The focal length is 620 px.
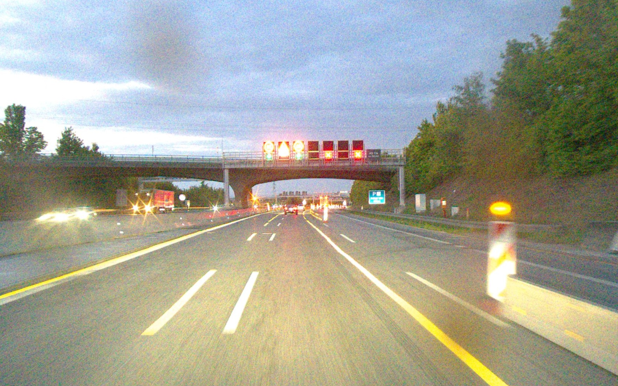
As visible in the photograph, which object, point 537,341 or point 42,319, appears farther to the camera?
point 42,319

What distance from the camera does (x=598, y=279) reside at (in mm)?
13152

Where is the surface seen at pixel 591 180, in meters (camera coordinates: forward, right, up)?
(34.60, 15.60, 0.67)

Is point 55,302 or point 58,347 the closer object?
point 58,347

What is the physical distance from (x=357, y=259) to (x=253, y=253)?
11.7 feet

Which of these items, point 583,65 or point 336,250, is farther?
point 583,65

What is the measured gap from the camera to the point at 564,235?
79.7ft

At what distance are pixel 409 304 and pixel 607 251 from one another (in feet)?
39.6

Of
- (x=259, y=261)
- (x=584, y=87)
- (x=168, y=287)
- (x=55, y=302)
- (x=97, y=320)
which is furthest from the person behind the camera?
(x=584, y=87)

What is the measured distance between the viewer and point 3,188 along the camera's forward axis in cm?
7723

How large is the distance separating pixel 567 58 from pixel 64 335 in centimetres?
4291

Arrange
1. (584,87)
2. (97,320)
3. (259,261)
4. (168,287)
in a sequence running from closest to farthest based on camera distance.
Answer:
(97,320) < (168,287) < (259,261) < (584,87)

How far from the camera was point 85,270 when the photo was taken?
13.9m

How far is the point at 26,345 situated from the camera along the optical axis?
6.55m

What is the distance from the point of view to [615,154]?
34.3 meters

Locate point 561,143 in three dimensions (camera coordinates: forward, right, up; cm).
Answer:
(3789, 1526, 287)

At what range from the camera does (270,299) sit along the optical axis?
1000 cm

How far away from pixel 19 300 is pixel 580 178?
3353 centimetres

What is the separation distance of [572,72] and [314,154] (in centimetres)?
3746

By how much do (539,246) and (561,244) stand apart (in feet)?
3.12

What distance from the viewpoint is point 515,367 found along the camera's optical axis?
237 inches

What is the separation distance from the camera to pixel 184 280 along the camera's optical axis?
1230 cm

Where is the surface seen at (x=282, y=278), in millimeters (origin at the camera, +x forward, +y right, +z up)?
(12977, -554, -1704)
